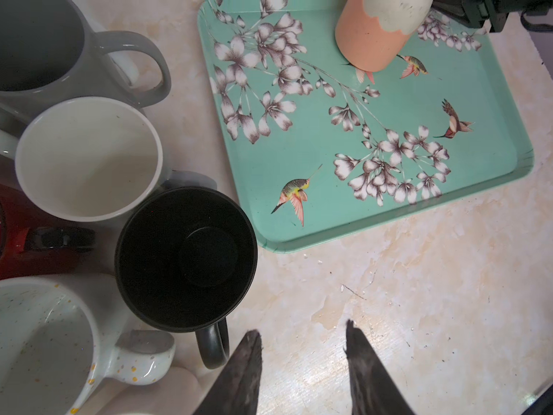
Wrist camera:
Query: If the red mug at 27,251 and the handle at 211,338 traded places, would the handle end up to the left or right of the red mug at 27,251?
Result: Left
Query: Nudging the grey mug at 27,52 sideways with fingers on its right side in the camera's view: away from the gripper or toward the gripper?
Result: Away from the gripper
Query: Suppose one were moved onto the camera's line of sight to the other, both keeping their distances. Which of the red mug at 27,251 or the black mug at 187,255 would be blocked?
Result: The black mug
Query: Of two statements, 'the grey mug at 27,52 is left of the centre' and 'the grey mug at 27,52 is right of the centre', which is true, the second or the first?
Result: The first
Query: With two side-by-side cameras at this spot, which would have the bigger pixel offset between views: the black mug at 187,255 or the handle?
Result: The handle
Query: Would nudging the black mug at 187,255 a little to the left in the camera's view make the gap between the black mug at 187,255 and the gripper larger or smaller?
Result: Larger
